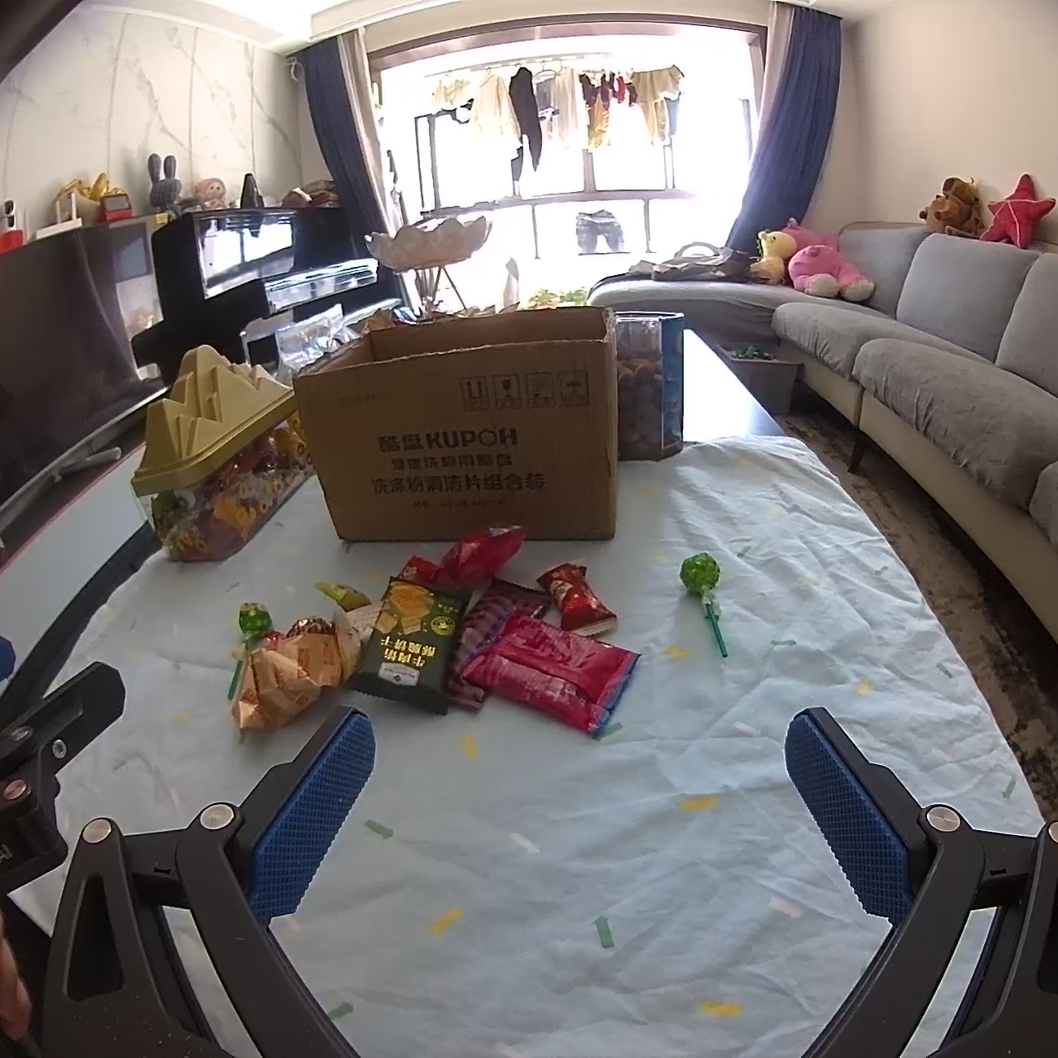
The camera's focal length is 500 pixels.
### If the dark green packet seen at (x=408, y=655) is handed over to where the red snack pack seen at (x=570, y=677) sits, which way does it travel in the image, right or left?
Right.

### If a robot misplaced the dark green packet seen at (x=408, y=655) onto the green lollipop seen at (x=701, y=570)'s location, which direction in the image fixes it, left or right?
Left.

